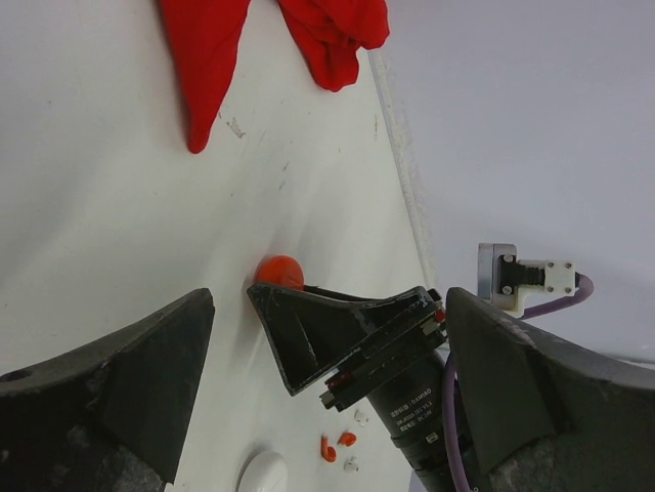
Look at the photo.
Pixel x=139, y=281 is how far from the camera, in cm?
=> Its depth is about 20.1 cm.
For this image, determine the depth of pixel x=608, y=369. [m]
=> I'd say 0.076 m.
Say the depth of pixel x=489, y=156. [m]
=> Roughly 0.547 m from the viewpoint.
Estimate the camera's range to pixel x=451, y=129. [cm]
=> Looks like 52.9 cm.
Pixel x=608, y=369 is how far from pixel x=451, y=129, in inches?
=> Around 19.6 in, point to point.
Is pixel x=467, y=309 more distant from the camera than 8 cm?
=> Yes.
